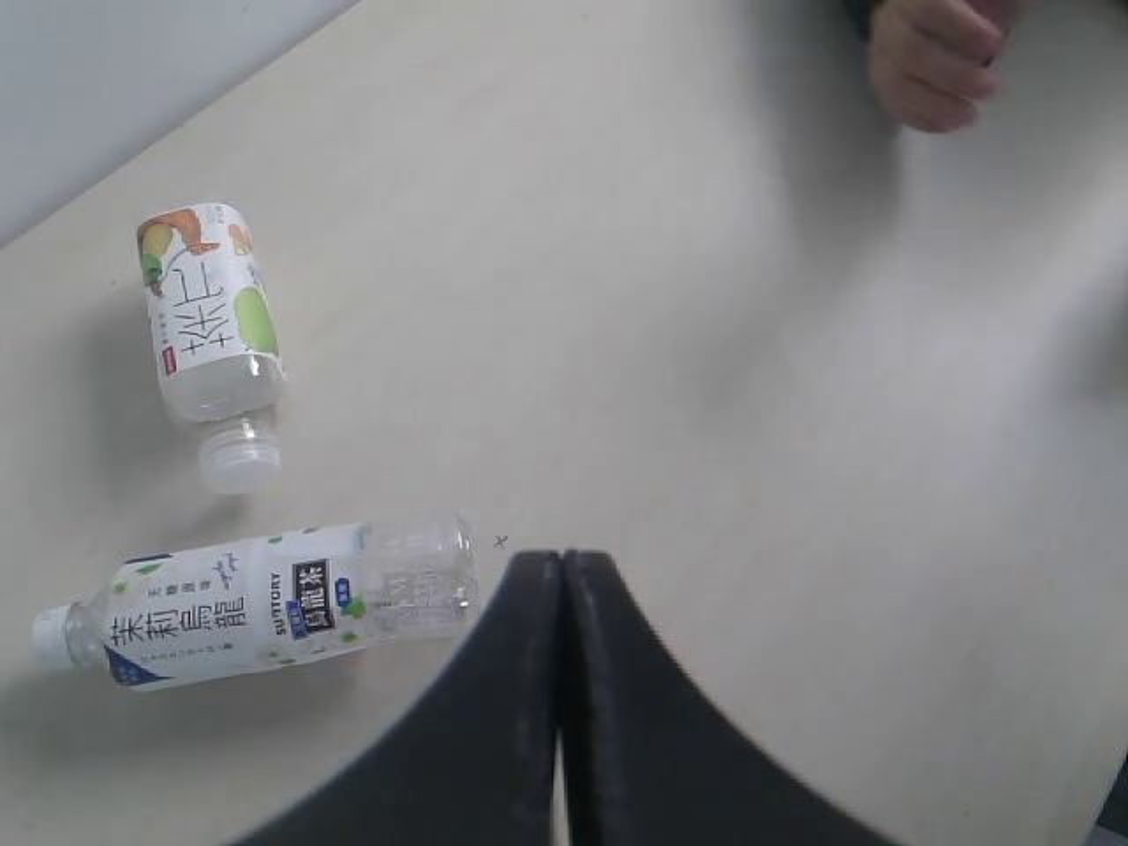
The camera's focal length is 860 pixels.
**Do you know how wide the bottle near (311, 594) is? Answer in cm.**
6.1 cm

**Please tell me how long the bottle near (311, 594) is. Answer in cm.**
20.6 cm

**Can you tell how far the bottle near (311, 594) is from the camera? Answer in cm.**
40.5 cm

